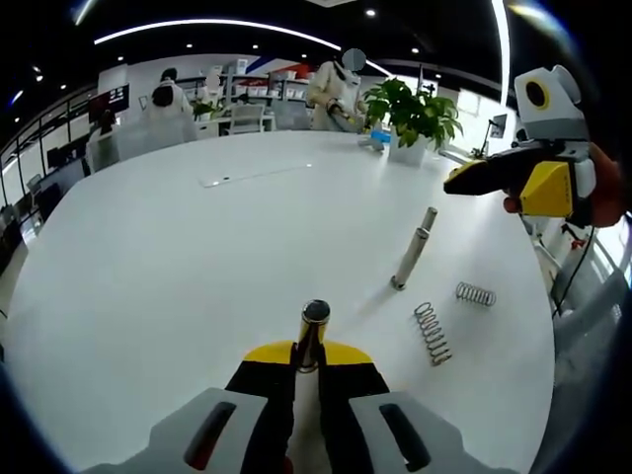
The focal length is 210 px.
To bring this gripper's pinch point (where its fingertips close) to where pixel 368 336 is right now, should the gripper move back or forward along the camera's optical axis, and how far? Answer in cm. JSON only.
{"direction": "forward", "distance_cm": 1.9}

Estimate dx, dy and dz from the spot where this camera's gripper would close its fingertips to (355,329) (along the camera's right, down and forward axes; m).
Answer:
(0.028, 0.001, 0.023)

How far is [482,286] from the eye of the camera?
0.601 ft

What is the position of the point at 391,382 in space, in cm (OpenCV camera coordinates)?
(5.2, 8.8, 10.5)

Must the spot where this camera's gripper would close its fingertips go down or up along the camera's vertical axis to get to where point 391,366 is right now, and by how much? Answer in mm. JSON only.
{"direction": "down", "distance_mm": 22}

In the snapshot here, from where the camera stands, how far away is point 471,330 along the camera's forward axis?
0.136 metres

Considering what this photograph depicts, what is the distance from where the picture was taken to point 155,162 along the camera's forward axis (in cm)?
46.6

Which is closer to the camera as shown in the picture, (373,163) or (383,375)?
(383,375)

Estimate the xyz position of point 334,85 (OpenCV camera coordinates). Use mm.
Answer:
(162, -1107, 1125)

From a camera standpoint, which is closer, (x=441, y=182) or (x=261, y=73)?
(x=441, y=182)

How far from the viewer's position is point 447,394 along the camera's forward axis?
3.66 inches

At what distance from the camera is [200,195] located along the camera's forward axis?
0.287 meters

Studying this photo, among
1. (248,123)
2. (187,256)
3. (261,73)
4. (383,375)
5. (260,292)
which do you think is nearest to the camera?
(383,375)

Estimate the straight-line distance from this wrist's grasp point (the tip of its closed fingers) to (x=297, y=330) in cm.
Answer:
2.3

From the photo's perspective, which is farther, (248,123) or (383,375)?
(248,123)

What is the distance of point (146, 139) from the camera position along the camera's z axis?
25.49 inches

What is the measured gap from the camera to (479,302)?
0.163m

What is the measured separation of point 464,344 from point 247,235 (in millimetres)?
235

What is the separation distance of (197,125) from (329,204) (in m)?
2.654

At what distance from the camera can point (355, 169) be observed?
47.6cm

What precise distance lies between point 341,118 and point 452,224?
1.255 m

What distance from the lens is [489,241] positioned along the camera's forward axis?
0.278 meters

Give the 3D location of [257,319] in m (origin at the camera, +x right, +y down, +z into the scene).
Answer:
(-0.038, 0.052, 0.138)

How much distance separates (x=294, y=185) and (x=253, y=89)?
5.529 m

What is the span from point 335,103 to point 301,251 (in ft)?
4.423

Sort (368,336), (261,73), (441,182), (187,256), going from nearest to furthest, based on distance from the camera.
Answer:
(368,336), (187,256), (441,182), (261,73)

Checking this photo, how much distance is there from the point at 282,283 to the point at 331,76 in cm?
154.0
